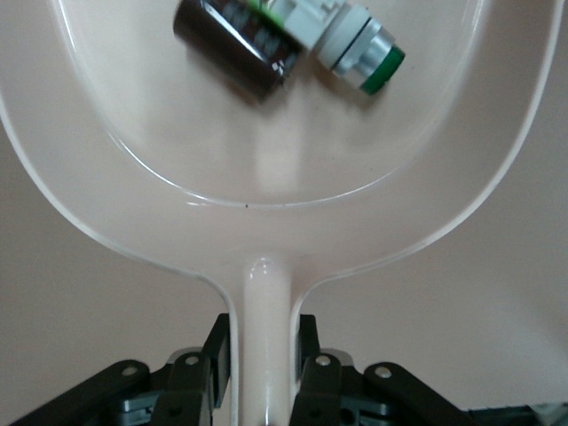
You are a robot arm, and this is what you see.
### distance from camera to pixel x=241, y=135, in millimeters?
177 millimeters

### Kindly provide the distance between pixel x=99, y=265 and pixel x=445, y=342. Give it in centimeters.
47.8 centimeters

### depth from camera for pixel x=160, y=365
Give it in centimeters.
46.5 centimeters

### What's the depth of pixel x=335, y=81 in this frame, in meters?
0.169 meters

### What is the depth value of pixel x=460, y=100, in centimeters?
16.1 centimeters

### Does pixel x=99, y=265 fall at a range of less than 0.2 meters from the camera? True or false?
false

